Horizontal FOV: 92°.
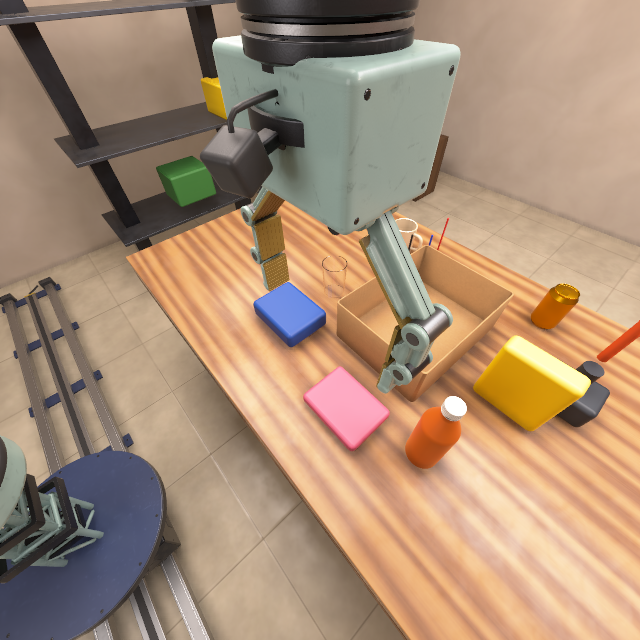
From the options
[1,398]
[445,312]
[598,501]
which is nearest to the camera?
[445,312]

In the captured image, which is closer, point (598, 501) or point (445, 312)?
point (445, 312)

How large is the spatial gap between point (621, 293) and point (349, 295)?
84.49 inches

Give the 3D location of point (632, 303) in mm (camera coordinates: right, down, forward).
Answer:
(1886, -100, 1840)

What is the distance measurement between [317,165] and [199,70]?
104.31 inches

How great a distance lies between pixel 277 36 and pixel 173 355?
5.731ft

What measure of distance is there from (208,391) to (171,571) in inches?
27.41

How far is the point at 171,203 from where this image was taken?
1831 mm

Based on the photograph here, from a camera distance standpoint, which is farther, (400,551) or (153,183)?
(153,183)

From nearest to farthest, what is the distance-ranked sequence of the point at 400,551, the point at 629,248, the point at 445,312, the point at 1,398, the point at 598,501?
1. the point at 445,312
2. the point at 400,551
3. the point at 598,501
4. the point at 1,398
5. the point at 629,248

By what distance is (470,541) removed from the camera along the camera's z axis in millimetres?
525

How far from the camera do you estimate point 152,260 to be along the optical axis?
103.9cm

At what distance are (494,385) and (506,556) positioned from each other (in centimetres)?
29.4

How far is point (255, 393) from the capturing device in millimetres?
712

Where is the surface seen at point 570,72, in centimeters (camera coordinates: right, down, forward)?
(164.1, -162.1, 199.7)

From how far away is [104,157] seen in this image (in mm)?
1314

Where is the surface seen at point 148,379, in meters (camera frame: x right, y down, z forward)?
(-0.884, 0.307, 1.572)

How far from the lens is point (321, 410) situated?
65.1 cm

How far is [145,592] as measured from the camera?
1.021 metres

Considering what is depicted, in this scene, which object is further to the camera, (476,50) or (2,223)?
(476,50)

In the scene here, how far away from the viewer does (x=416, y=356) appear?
23.4cm

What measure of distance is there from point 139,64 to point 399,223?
2.036 metres

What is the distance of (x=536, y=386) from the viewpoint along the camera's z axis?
0.561 meters
